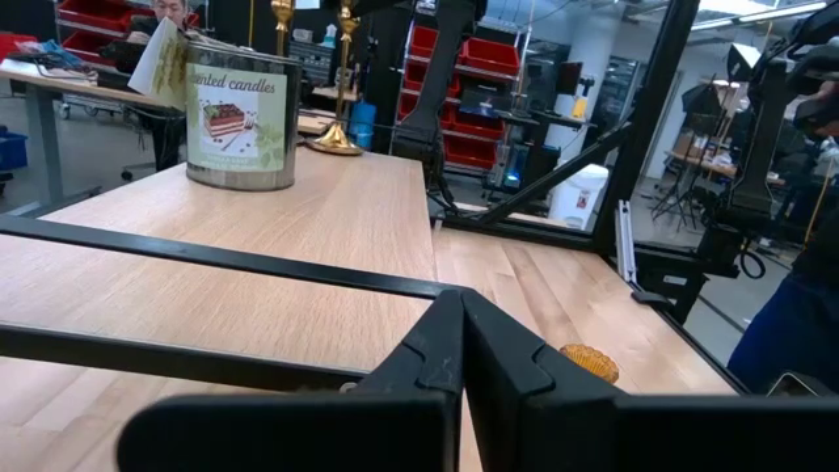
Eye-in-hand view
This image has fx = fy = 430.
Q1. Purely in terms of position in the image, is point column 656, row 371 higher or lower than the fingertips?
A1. lower

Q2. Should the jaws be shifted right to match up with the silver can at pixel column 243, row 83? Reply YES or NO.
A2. NO

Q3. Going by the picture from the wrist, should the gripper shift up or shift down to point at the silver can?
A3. up

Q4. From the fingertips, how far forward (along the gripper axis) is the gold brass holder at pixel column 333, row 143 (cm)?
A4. 38.7 cm

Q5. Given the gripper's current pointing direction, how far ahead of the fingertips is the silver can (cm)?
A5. 19.3 cm

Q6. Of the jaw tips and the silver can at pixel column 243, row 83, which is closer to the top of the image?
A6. the silver can at pixel column 243, row 83

